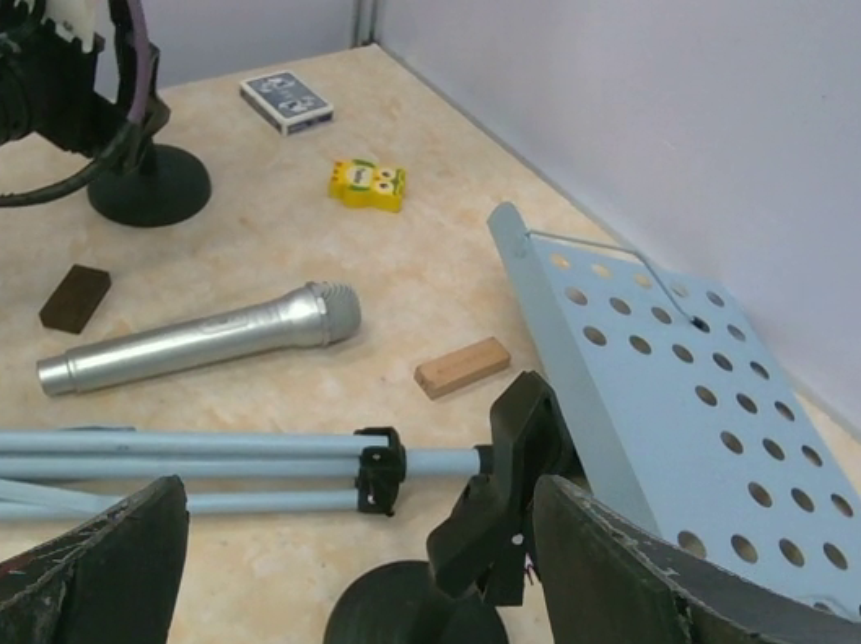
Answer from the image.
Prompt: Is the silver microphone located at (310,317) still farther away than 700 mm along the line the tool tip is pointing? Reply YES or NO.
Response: NO

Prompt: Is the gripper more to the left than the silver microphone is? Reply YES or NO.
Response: NO

